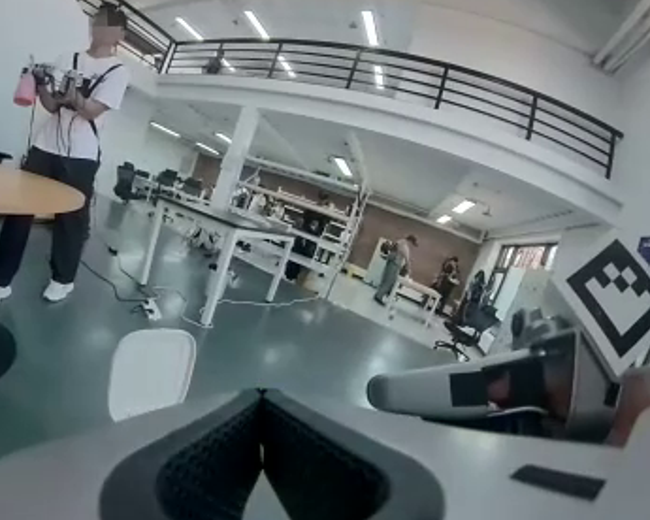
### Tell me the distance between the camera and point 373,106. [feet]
About 11.1 feet.

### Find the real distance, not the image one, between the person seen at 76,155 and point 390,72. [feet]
Best guess: 13.0 feet.

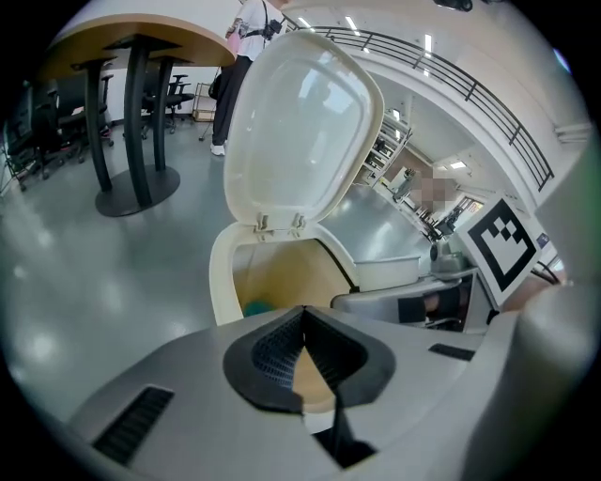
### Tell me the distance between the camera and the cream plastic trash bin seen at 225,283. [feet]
About 0.5 feet.

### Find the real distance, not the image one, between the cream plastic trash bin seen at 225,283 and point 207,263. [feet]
Best guess: 1.5 feet.

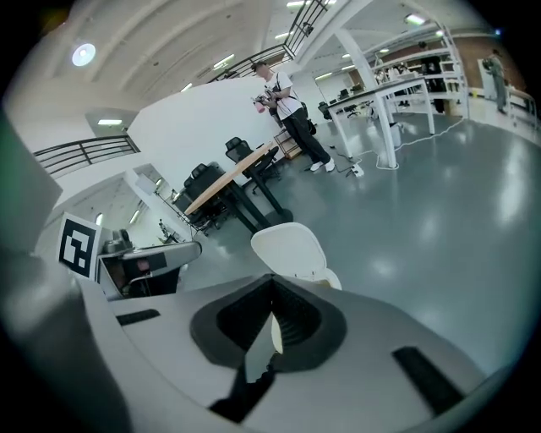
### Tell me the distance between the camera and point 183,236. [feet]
About 9.0 feet.

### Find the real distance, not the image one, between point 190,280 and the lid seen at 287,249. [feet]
Best guess: 6.6 feet.

